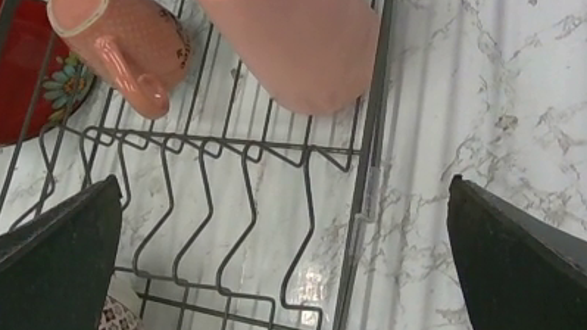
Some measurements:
If the gripper closed right now aiming at the small pink mug at x=127, y=39, on which side of the gripper, from the camera's view, would the small pink mug at x=127, y=39 be left behind, left or right?
1) left
2) right
1

If this photo were mirrored left to right, would the small pink mug at x=127, y=39 end up on the left half?
1) no
2) yes
1

